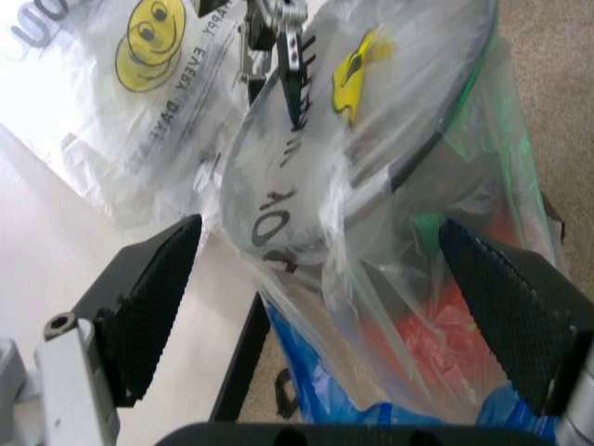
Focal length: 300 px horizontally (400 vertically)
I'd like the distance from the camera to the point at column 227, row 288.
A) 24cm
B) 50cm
B)
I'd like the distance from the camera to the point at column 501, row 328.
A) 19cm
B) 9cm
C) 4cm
B)
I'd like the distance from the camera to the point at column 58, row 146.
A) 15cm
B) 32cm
B)
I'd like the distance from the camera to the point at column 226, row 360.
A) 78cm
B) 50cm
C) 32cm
B)
